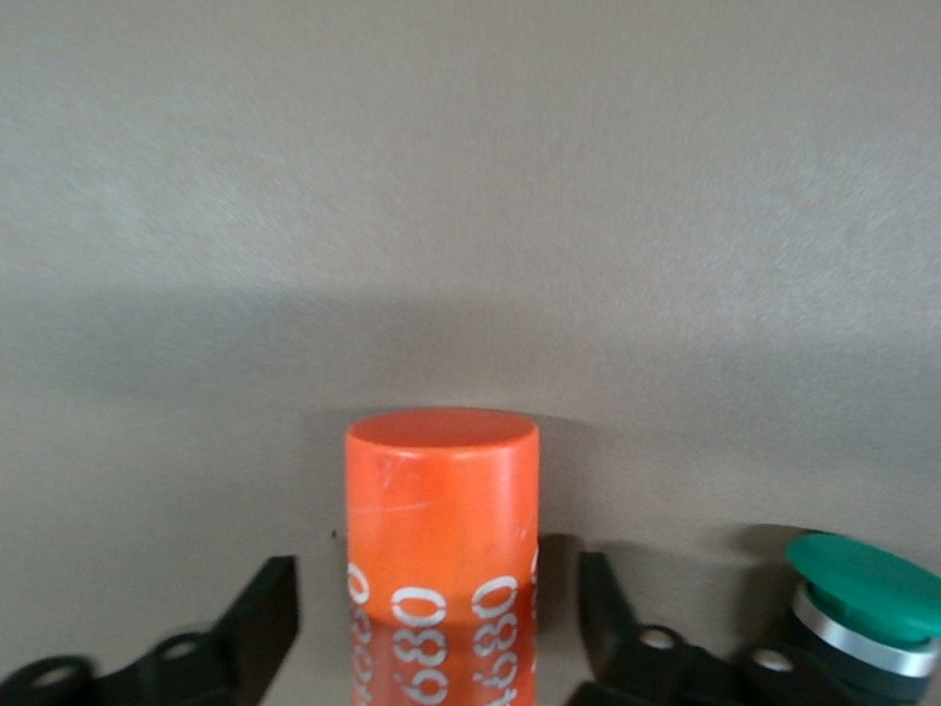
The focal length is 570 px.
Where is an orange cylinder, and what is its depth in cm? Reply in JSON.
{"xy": [441, 499], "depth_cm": 11.9}
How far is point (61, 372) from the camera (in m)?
0.169
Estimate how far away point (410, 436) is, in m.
0.130
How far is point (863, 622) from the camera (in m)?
0.130
